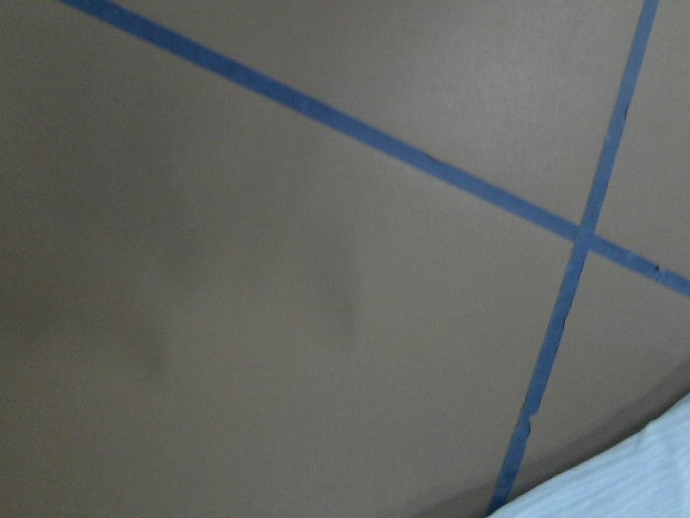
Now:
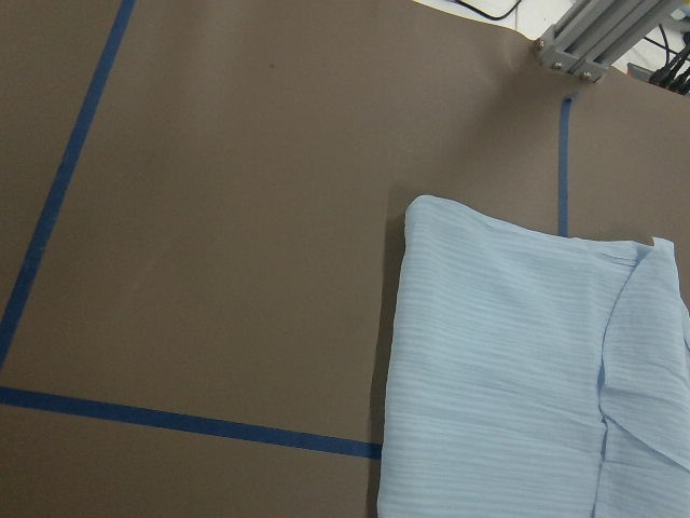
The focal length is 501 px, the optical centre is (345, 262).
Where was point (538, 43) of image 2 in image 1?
out of view
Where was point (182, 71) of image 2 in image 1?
out of view
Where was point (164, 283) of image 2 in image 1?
out of view
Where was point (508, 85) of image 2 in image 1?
out of view
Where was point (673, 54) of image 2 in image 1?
out of view
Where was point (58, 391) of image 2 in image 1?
out of view
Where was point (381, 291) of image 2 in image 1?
out of view
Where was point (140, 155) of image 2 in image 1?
out of view
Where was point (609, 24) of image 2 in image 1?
out of view
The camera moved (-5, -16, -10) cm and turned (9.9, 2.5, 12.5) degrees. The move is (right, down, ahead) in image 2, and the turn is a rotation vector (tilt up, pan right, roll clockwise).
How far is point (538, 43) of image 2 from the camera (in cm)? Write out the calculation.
Match in image 1: out of view, so can't triangulate
Estimated depth: about 48.7 cm
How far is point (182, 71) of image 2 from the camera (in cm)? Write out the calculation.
Match in image 1: out of view, so can't triangulate
Estimated depth: about 39.0 cm
